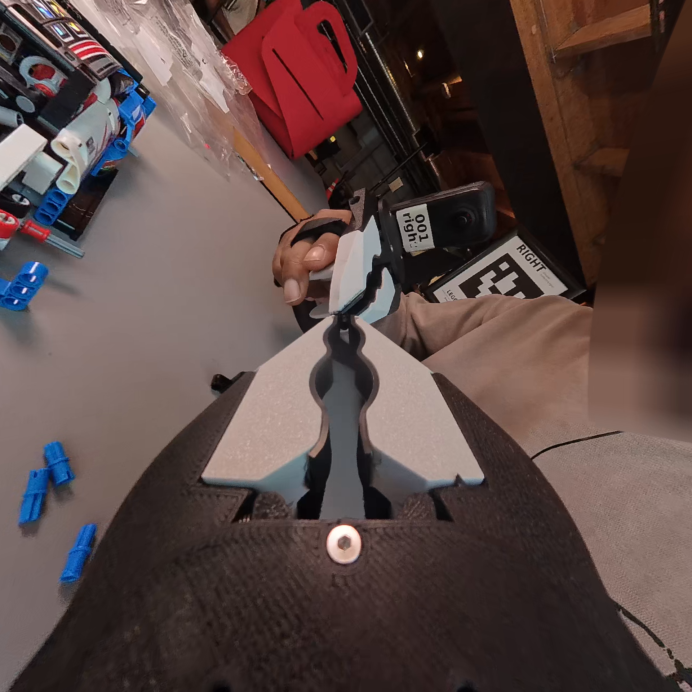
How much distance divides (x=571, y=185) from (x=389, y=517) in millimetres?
4902

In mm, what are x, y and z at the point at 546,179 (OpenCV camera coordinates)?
(2529, -2097, 3661)

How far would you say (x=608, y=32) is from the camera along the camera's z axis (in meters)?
2.443

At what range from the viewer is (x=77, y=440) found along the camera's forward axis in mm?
117

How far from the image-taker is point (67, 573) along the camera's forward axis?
9.2cm

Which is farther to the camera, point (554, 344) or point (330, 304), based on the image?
point (554, 344)

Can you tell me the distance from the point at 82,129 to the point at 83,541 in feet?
0.632

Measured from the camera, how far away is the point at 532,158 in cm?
356.6

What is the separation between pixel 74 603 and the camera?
0.154 feet

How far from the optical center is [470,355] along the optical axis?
1.155ft

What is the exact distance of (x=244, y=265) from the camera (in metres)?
0.326

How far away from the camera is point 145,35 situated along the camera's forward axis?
1.116 ft

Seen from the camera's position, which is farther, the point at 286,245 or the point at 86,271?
the point at 286,245

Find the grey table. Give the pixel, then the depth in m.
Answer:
(168, 318), 0.192 m

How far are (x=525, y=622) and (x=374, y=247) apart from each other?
193 mm

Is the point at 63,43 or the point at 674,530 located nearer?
the point at 63,43

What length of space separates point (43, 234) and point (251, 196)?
1.312ft

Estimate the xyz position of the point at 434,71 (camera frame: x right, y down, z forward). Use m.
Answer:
(1.327, -4.139, 4.372)
